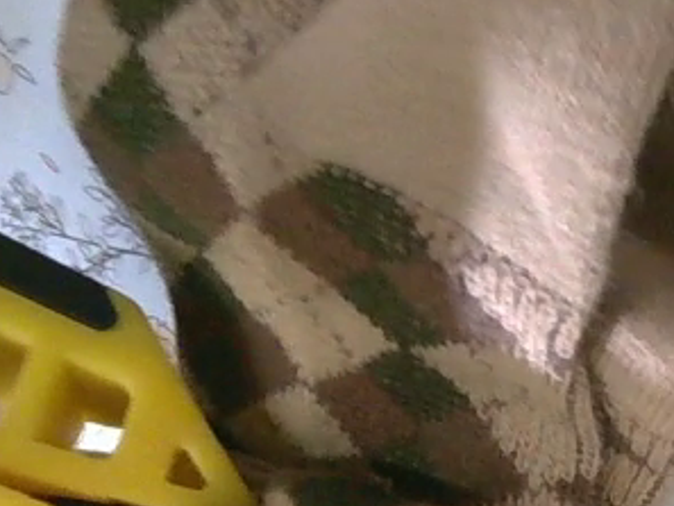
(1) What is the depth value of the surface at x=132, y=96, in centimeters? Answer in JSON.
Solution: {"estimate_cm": 11.4}
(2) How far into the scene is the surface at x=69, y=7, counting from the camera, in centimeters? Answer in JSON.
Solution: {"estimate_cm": 12.0}
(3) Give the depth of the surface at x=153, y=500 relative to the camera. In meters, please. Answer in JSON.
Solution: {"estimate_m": 0.116}
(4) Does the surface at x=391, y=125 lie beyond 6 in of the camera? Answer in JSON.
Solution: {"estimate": false}
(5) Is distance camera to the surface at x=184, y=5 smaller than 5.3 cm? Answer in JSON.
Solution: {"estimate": false}
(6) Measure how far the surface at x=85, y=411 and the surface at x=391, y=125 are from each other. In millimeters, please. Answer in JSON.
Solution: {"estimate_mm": 65}
